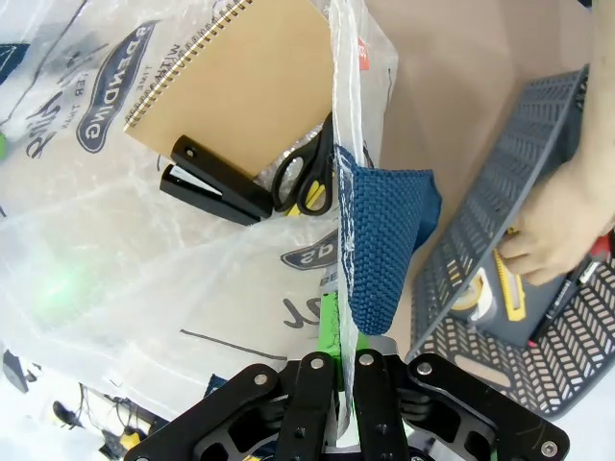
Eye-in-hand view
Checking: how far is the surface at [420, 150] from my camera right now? 12.9in
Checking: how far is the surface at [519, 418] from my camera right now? 3.0in
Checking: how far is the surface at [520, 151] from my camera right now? 9.4in
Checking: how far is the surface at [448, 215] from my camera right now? 13.7in
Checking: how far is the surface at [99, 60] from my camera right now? 12.9in
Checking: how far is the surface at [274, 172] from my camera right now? 14.3in
